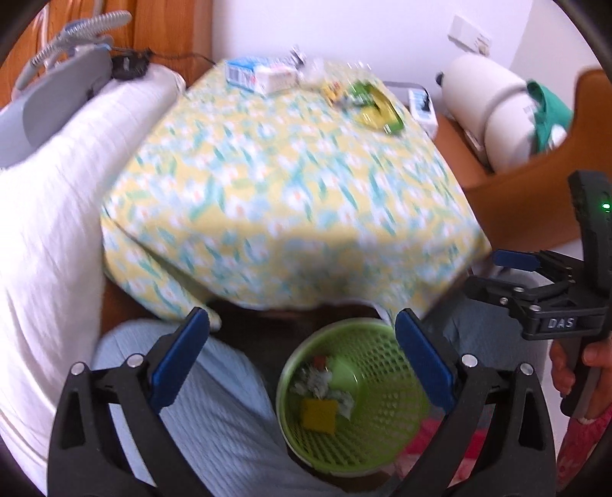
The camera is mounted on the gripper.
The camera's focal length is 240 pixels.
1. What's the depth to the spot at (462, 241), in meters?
about 0.216 meters
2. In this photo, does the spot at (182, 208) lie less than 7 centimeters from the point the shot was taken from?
no
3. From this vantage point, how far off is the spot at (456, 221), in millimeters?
about 209 millimeters
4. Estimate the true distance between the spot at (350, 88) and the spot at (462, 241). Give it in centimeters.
about 27.3 centimeters
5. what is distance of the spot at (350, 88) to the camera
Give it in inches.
about 11.7 inches
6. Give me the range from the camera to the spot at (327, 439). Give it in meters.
about 0.375 meters
